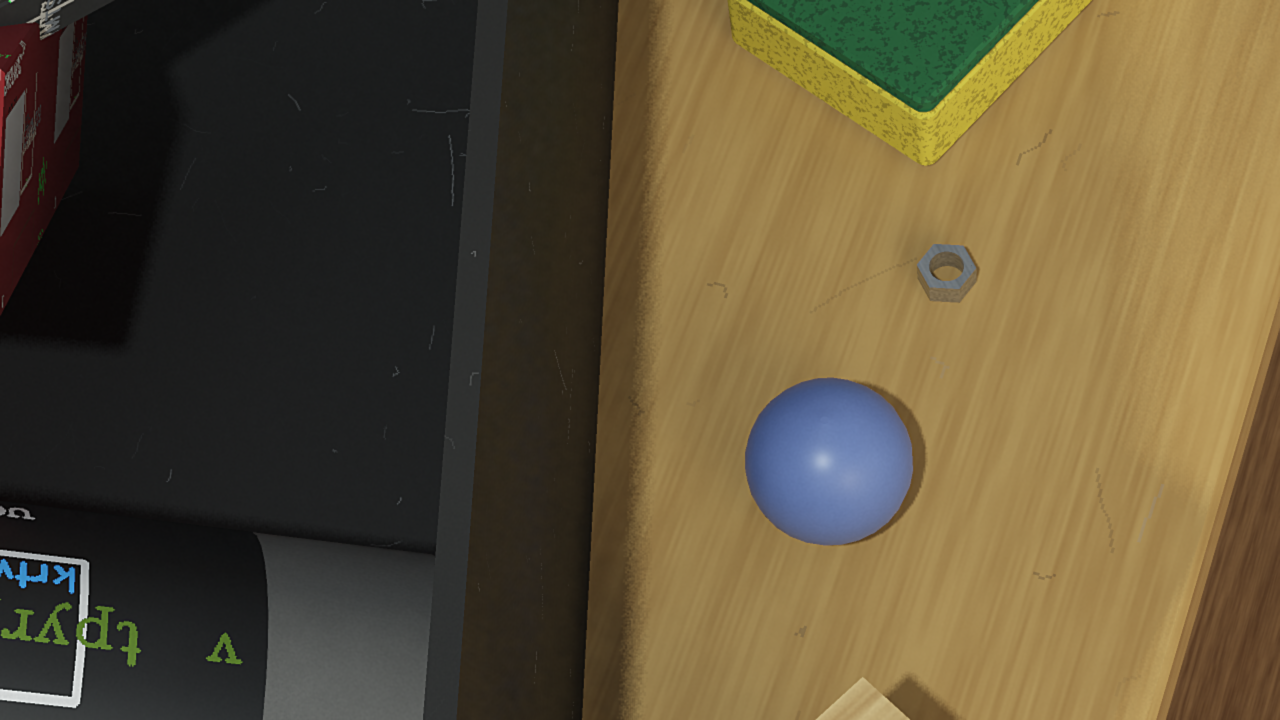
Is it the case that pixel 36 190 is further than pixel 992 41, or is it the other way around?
pixel 992 41

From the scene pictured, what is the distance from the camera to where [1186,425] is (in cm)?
82.0

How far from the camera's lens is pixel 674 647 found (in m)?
0.80

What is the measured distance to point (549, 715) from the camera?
0.74 metres

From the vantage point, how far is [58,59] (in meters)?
0.81

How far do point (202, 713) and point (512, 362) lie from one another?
3.72 inches

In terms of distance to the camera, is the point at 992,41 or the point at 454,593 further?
the point at 992,41

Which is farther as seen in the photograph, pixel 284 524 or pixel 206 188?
pixel 206 188

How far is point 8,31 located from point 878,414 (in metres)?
0.22

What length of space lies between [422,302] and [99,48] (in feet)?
0.41

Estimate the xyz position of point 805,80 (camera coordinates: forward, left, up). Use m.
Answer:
(0.875, -0.043, 0.072)

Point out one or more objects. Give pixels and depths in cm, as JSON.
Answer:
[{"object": "ball", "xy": [828, 461], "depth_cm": 78.1}]

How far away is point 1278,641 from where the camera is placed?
5.450ft

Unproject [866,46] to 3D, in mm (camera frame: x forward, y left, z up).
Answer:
(848, -57, 79)

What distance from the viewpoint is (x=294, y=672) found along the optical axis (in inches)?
27.09

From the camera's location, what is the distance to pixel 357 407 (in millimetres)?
842

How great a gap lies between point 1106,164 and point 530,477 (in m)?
0.22

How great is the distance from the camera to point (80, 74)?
866 millimetres
